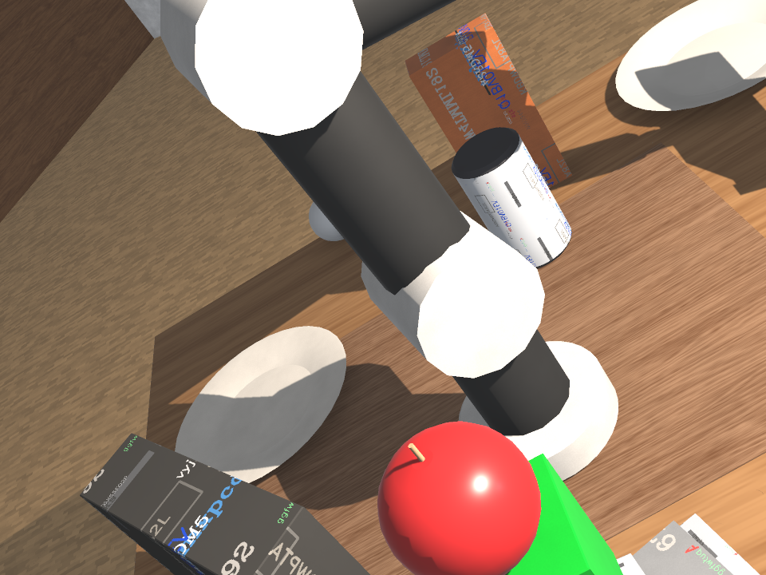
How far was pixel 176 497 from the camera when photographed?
2.101 feet

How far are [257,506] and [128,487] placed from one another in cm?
13.7

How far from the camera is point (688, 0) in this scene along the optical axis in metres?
2.451

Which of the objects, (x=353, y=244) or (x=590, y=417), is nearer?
(x=353, y=244)

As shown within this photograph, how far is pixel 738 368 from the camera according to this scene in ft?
2.227

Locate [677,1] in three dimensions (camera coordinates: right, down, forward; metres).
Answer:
(0.764, -0.739, 2.473)

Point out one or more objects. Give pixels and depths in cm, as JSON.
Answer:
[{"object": "box", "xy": [482, 93], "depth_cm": 89.7}, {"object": "plate", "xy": [265, 402], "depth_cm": 94.9}]

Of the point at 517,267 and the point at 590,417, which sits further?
the point at 590,417

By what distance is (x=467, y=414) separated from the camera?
0.739m

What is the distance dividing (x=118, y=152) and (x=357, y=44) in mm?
3733

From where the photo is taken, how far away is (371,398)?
2.865ft

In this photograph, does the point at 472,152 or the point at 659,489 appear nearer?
the point at 659,489

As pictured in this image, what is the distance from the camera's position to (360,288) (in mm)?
1016

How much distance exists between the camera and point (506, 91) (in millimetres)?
897

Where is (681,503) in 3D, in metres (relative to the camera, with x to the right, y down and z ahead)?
(0.196, 0.142, 0.627)

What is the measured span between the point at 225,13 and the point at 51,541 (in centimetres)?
202.2

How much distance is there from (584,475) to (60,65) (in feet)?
14.581

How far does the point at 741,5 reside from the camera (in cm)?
99.2
